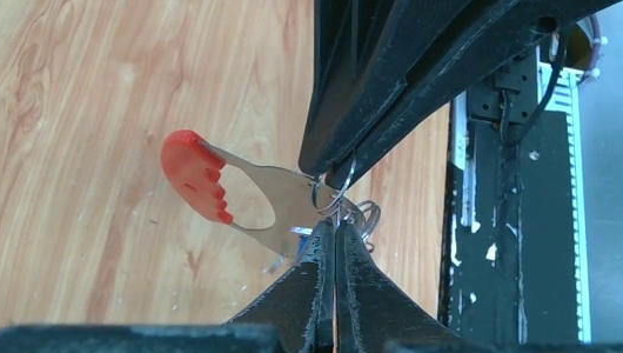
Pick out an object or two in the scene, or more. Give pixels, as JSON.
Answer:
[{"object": "red-headed key", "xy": [191, 177]}]

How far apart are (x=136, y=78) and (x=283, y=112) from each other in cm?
13.1

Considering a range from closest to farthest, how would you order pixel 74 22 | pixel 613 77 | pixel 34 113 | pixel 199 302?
pixel 199 302, pixel 34 113, pixel 74 22, pixel 613 77

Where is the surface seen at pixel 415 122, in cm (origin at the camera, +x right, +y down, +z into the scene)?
(3.1, -1.6, 14.8)

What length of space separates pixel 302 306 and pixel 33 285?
0.374 m

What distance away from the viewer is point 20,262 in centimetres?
39.6

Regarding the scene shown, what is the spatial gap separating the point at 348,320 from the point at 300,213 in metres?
0.106

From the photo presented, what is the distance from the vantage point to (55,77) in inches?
17.51

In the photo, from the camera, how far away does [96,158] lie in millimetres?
427

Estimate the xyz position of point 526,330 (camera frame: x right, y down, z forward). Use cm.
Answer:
(18.1, 12.9, 41.8)

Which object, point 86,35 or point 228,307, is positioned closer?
point 228,307

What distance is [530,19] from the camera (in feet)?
0.399

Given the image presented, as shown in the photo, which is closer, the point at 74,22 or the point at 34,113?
the point at 34,113

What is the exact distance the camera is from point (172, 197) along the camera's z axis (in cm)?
42.4

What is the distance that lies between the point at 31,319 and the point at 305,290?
14.39 inches

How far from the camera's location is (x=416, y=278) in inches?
16.79

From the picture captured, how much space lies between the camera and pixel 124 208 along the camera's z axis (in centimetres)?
41.7

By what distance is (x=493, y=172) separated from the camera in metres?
0.465
